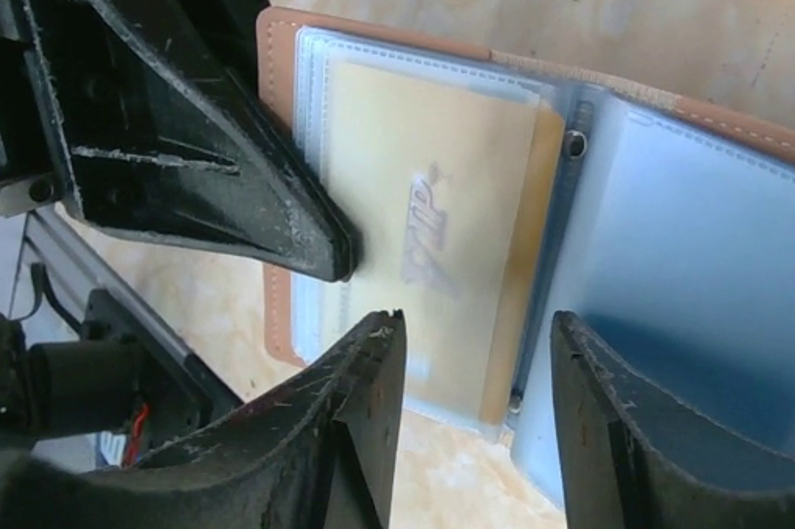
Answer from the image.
Question: If the light blue card at (727, 273) and the tan-gold card at (441, 219) are sorted by x with reverse=True, which ends up last, the tan-gold card at (441, 219) or the light blue card at (727, 273)?
Answer: the tan-gold card

Question: Copying the photo's arrangement of the tan-gold card at (441, 219) and the light blue card at (727, 273) onto a shelf, which side would the tan-gold card at (441, 219) occupy, left or right?
Answer: left

